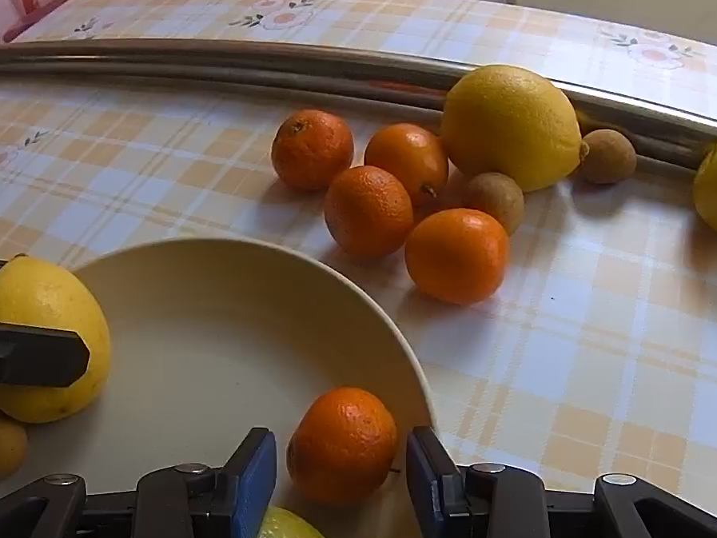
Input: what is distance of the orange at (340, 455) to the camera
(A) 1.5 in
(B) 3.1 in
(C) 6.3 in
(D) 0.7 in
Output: C
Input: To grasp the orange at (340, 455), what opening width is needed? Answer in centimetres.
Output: 2.8 cm
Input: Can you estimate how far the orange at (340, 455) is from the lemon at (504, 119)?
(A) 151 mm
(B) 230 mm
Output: A
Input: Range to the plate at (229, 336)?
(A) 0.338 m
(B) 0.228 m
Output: B
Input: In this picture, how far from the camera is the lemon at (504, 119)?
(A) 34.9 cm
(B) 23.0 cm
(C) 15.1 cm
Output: B
